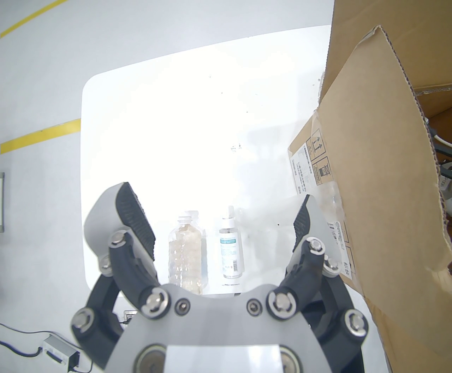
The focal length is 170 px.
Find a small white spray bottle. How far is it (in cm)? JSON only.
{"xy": [230, 247], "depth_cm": 32.8}
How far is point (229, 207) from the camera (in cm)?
36.1
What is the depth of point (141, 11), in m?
1.20
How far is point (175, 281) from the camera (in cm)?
35.5
